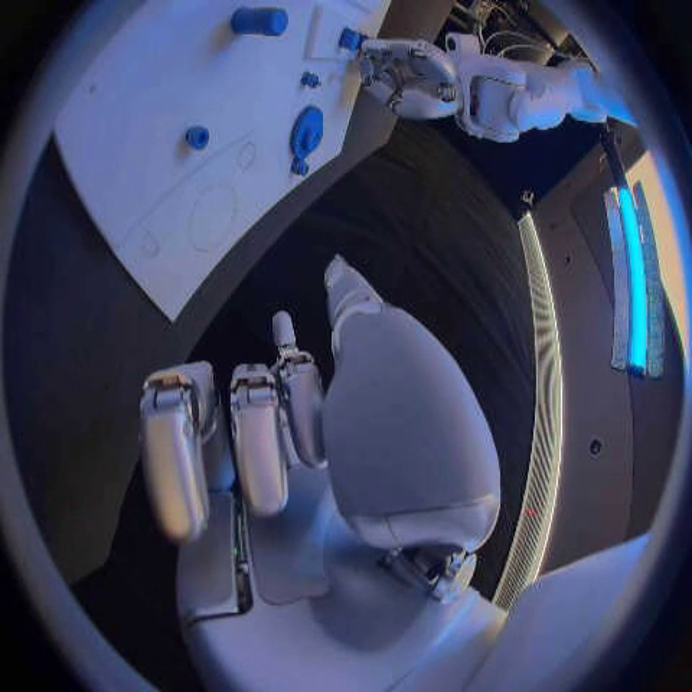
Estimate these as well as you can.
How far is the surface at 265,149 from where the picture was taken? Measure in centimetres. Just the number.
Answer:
16
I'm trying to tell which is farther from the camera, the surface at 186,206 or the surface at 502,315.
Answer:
surface at 502,315
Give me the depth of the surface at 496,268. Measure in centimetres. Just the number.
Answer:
121
